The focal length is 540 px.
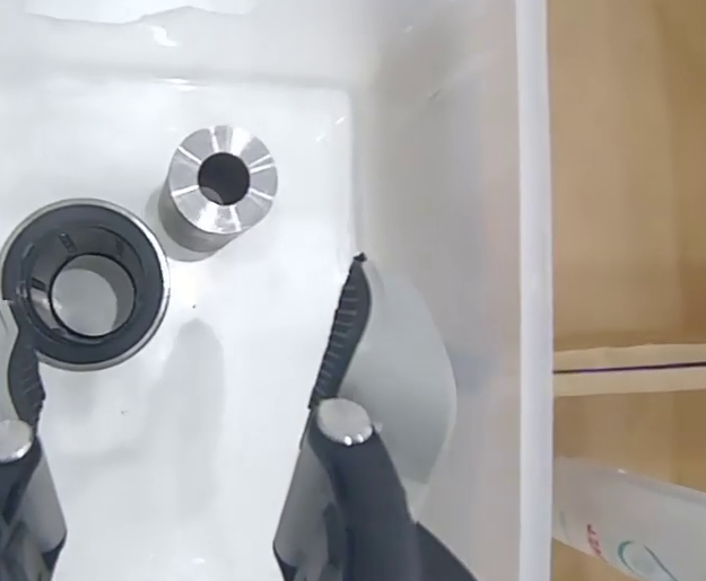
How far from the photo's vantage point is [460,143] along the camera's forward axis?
196 millimetres

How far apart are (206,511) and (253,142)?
154 mm

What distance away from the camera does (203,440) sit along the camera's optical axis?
22.3 centimetres

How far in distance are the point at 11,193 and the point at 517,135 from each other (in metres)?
0.186

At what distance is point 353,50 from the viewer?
233 millimetres

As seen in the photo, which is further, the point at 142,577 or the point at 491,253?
the point at 142,577

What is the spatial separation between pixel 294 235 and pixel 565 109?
0.152 metres

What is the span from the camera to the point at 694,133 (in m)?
0.328

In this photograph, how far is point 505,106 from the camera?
0.582 feet

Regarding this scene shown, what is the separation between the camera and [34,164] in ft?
0.657

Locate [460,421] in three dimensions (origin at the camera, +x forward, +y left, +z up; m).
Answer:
(0.192, -0.034, -0.043)

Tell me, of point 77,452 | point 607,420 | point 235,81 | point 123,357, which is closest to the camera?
point 123,357

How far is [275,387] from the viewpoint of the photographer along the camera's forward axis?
23.7cm

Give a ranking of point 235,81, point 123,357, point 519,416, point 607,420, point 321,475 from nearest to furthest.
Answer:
point 321,475 < point 123,357 < point 519,416 < point 235,81 < point 607,420

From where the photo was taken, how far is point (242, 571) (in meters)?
0.227

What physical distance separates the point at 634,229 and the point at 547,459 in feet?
0.593

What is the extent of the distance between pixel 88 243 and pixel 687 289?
0.979ft

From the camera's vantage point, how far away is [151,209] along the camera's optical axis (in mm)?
219

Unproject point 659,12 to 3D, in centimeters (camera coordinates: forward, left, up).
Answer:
(32.3, -15.8, 14.5)

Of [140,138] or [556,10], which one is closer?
[140,138]

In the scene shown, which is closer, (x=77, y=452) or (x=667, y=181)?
(x=77, y=452)

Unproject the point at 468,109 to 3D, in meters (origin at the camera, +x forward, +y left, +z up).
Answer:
(0.192, -0.036, 0.059)

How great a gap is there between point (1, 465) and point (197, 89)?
19.6 cm
